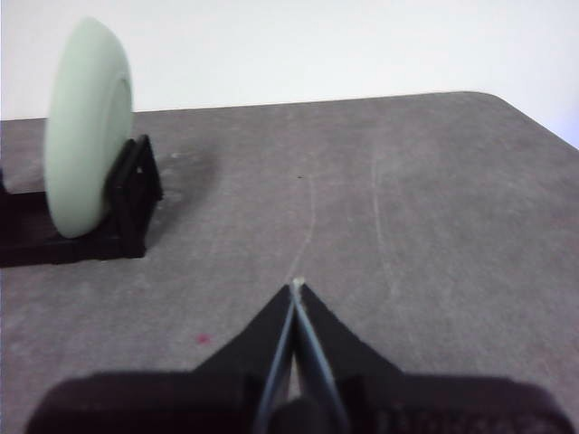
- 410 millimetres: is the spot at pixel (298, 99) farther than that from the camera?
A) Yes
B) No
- A
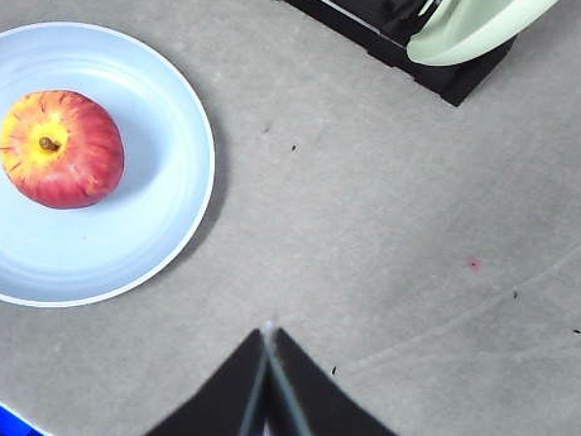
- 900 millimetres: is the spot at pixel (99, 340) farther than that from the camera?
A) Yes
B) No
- B
